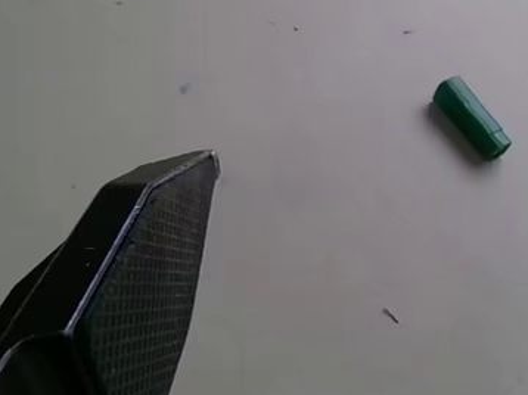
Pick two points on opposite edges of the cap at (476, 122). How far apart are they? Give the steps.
Real size ≈ 3.3 cm
Edge pixels: (440, 84), (504, 152)
Size in pixels = √((504 − 440)² + (152 − 84)²) = 93 px
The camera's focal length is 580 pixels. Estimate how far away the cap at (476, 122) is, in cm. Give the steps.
Depth = focal length × real size ÷ size in pixels = 580 × 3.3 ÷ 93 = 20.6 cm
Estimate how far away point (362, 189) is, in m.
0.188
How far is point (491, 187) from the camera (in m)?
0.198
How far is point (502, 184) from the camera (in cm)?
19.9
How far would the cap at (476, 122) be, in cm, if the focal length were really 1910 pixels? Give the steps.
Depth = focal length × real size ÷ size in pixels = 1910 × 3.3 ÷ 93 = 67.8 cm
